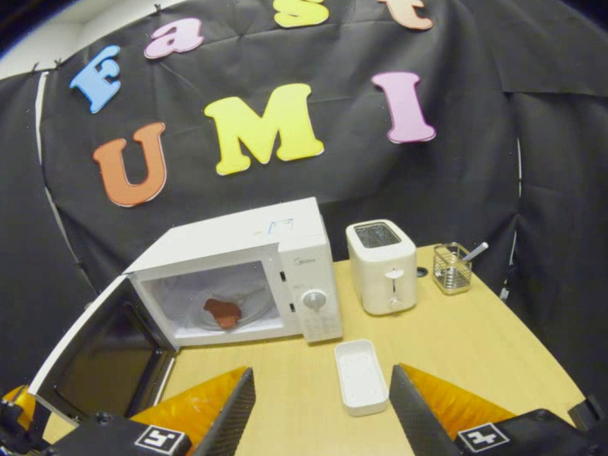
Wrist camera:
Operator: What's the camera depth reading for pixel (x=507, y=120)? Roughly is fine. Tell me briefly.
Robot: About 73 centimeters from the camera.
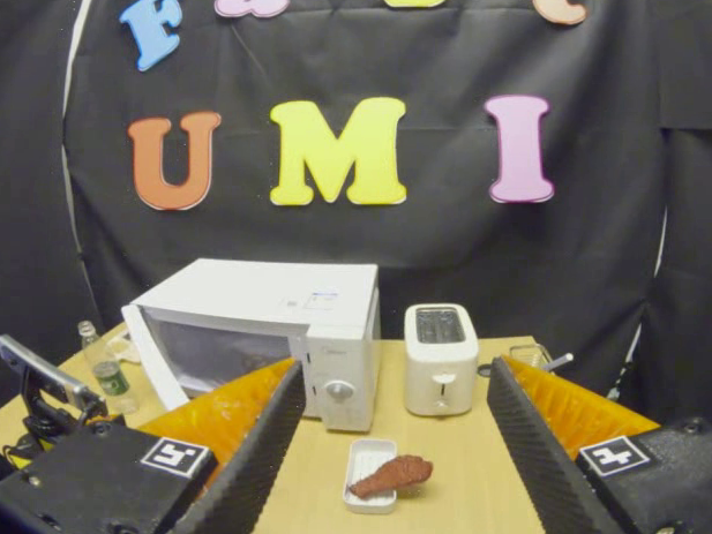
Operator: What's the camera depth reading for pixel (x=261, y=31)? Roughly is fine. Tell me briefly.
Robot: About 78 centimeters from the camera.
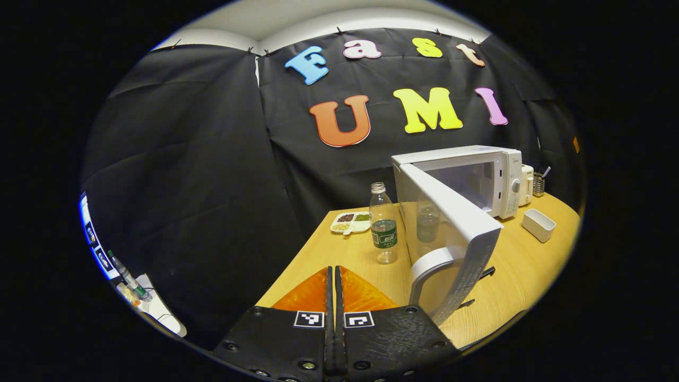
Operator: What's the camera depth reading for pixel (x=274, y=248)? Roughly is fine. Tell me briefly.
Robot: About 77 centimeters from the camera.
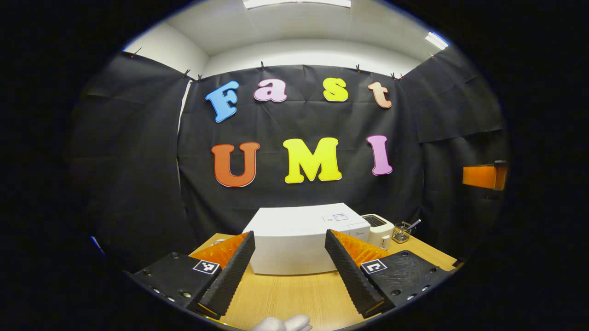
Operator: What's the camera depth reading for pixel (x=370, y=66)? Roughly is fine. Tell me briefly.
Robot: About 84 centimeters from the camera.
